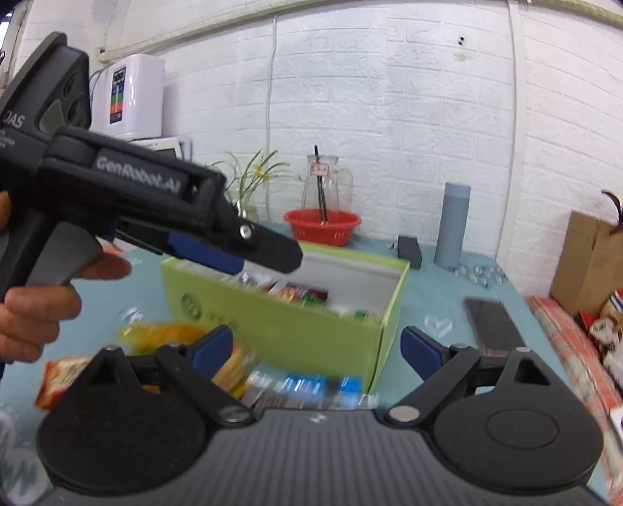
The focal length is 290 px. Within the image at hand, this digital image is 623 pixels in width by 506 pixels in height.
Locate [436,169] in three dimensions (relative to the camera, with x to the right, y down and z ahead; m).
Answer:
(0.292, -0.225, 0.670)

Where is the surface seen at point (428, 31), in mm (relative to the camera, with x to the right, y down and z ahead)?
(279, -589, 542)

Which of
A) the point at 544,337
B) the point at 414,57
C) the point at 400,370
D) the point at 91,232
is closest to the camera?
the point at 91,232

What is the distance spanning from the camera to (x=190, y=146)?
2.779ft

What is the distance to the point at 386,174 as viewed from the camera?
28.05 inches

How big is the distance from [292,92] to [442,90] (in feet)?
1.309

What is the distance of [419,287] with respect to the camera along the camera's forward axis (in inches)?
19.69

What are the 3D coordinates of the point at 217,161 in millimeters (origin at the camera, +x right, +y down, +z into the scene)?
(-325, -306, 840)

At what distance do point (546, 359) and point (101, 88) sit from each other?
4.232 feet

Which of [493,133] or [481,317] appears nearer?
[481,317]

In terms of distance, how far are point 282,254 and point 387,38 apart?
743 millimetres

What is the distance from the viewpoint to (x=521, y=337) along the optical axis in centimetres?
33.1

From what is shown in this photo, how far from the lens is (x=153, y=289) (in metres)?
0.444

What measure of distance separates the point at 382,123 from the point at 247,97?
1.325 feet

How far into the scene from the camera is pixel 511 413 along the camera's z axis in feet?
0.157

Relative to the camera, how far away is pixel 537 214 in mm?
612

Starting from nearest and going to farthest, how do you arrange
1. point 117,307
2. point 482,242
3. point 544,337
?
point 544,337
point 117,307
point 482,242

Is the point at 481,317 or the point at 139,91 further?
the point at 139,91

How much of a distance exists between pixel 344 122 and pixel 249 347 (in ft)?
2.020

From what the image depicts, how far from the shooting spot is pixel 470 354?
83 mm

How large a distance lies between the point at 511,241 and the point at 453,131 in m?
0.329

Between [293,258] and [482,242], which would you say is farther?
[482,242]

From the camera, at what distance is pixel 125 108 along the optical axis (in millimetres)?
630
